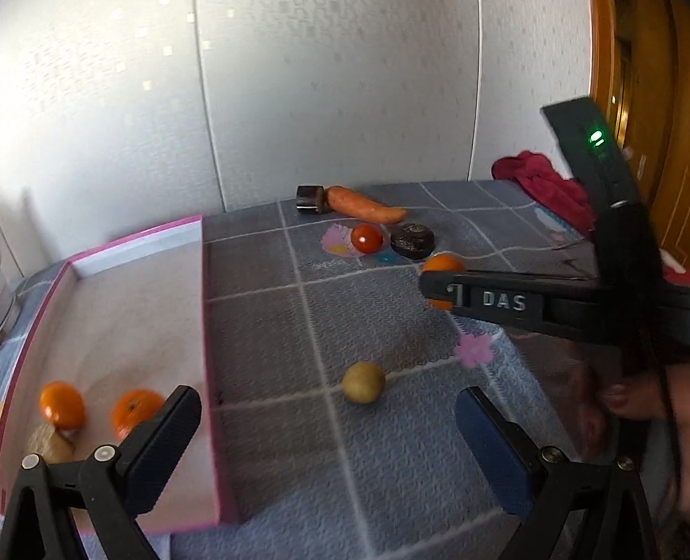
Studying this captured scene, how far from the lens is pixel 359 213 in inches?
13.19

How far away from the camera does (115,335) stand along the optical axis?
0.662ft

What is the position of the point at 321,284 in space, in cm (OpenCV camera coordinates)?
(-2.0, 0.4, 25.5)

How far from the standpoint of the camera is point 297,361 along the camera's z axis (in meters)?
0.192

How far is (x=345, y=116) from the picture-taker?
1.184 feet

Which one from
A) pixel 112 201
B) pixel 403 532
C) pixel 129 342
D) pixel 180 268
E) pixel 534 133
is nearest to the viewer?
pixel 403 532

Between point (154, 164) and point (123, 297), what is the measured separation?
18.3 cm

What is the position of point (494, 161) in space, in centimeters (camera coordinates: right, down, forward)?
(26.7, -21.2, 47.0)

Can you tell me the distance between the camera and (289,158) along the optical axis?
1.230 ft

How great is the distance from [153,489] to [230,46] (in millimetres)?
399

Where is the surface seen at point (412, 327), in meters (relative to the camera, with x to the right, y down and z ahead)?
(0.049, 0.034, 0.216)

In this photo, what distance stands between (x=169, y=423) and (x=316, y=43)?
1.308 feet

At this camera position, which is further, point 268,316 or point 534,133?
point 534,133

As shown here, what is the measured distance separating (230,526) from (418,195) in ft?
1.354

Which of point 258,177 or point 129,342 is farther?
point 258,177

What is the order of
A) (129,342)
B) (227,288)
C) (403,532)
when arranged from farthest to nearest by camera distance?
(227,288) > (129,342) > (403,532)

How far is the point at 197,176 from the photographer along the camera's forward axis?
34.6cm

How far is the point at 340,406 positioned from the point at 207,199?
12.83 inches

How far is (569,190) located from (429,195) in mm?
258

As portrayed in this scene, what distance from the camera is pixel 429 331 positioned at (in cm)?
21.3

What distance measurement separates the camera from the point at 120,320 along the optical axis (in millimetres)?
215

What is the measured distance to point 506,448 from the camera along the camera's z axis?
0.067 metres

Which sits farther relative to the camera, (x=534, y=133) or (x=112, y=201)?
(x=534, y=133)
